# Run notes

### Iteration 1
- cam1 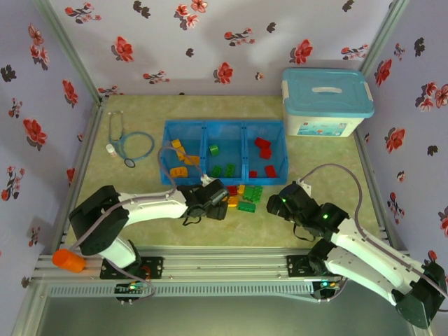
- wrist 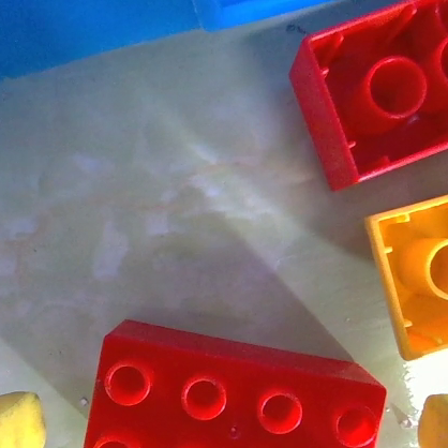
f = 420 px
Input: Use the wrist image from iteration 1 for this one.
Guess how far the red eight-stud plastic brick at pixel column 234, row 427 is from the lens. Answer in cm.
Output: 8.6

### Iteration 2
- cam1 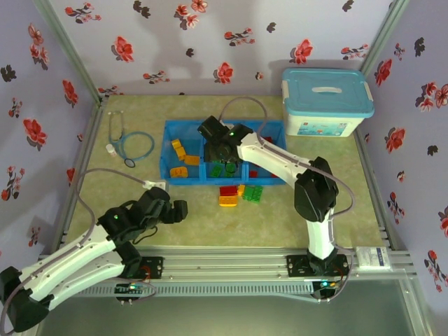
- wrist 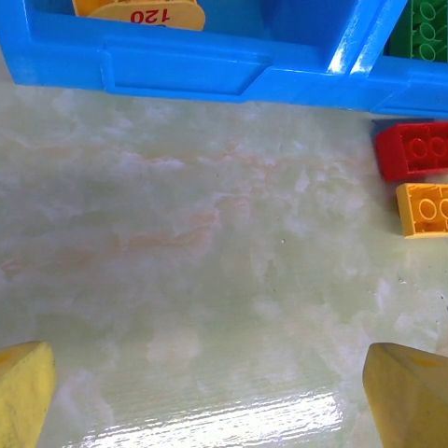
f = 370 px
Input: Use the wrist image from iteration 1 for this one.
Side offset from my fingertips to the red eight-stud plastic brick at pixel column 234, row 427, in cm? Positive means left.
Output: -0.1
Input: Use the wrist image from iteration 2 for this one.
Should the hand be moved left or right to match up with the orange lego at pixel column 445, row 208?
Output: right
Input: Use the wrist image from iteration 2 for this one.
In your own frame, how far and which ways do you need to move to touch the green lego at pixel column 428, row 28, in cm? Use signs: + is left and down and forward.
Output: [-14.7, -6.8, 21.4]
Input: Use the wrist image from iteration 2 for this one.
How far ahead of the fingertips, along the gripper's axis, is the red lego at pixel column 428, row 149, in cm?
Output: 16.0
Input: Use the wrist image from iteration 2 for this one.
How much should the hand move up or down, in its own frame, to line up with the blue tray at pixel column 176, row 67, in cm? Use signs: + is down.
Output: -5.3
